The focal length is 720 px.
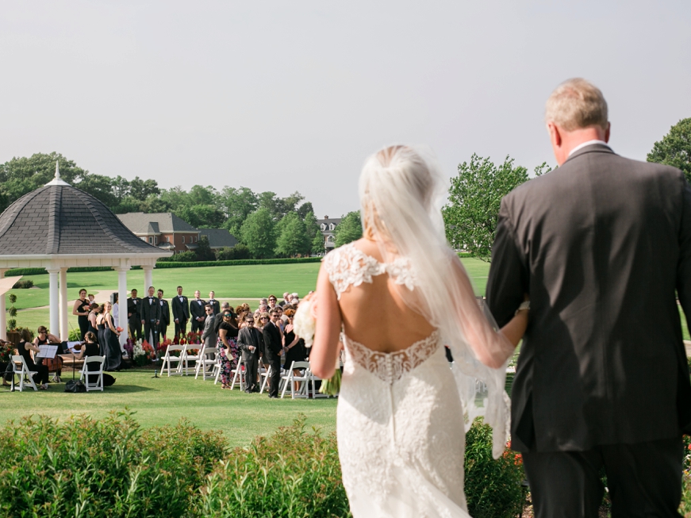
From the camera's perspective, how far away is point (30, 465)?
410 centimetres

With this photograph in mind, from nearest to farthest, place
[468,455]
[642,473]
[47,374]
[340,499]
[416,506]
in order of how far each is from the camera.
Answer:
1. [642,473]
2. [416,506]
3. [340,499]
4. [468,455]
5. [47,374]

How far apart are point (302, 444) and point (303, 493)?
0.72m

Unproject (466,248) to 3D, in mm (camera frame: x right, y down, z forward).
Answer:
(4866, -413, 28887)

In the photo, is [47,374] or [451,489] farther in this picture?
[47,374]

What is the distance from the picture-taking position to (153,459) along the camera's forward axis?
14.3 feet

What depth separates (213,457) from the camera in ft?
17.1

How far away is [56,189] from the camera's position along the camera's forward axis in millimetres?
26426

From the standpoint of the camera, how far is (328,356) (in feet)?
9.97

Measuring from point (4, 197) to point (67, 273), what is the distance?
21.2 meters

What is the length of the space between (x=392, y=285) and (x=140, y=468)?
2.13 metres

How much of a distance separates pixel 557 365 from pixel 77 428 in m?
3.10

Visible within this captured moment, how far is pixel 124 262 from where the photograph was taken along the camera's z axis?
2353cm

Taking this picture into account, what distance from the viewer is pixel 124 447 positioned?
14.3 feet

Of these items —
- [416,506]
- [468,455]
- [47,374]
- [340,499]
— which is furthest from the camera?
[47,374]

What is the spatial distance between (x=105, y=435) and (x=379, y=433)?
2106 mm

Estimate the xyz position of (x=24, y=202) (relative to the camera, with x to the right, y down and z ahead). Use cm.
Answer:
(-1168, -205, 2592)

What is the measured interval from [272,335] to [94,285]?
5208cm

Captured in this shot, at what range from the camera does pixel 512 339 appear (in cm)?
285

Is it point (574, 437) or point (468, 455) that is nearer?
point (574, 437)

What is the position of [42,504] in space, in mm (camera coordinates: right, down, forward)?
(-1718, 1389, 4032)

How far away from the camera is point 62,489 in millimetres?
4011

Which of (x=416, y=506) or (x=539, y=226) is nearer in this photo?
(x=539, y=226)
